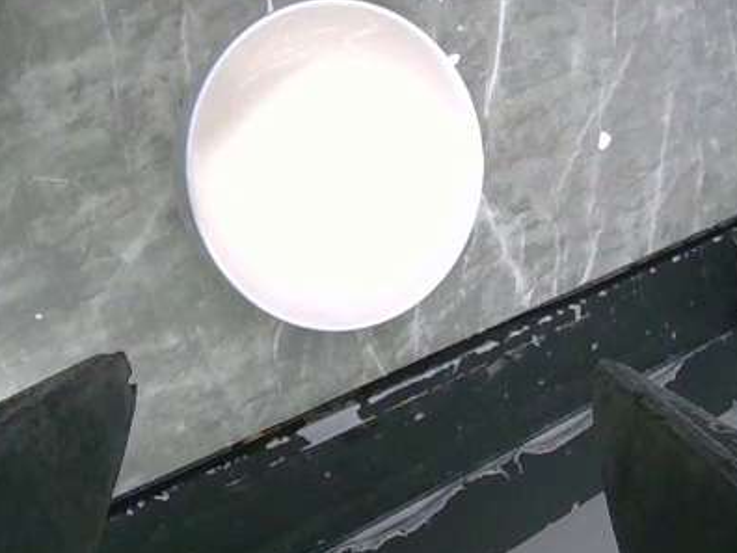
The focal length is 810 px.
Q: What's the range from the camera to the surface at (224, 321)?
[a] 341 millimetres [b] 673 millimetres
A: [a]
Q: camera to the surface at (732, 486) distance pls
[a] 55 millimetres [b] 87 millimetres
A: [b]
Q: At what distance from the camera does the surface at (447, 291) appear?
[a] 395 millimetres [b] 222 millimetres
A: [a]
Q: Estimate, in the real 3D scene, the distance from the surface at (194, 472) to the surface at (466, 472).
[a] 79 millimetres [b] 143 millimetres
A: [b]
Q: Let me check the distance from the surface at (224, 321) to the surface at (447, 291).
[a] 114 millimetres [b] 24 millimetres [c] 52 millimetres [d] 11 millimetres
A: [a]
Q: Camera-to-surface at (142, 391) range?
[a] 638 millimetres [b] 329 millimetres
A: [b]
Q: What's nearer the camera in this picture, the surface at (466, 472) or the surface at (194, 472)?
[a] the surface at (466, 472) [b] the surface at (194, 472)
A: [b]
Q: Can you tell how far the surface at (616, 86) is from the camera?
[a] 1116 millimetres [b] 1792 millimetres [c] 695 millimetres [d] 433 millimetres
A: [d]
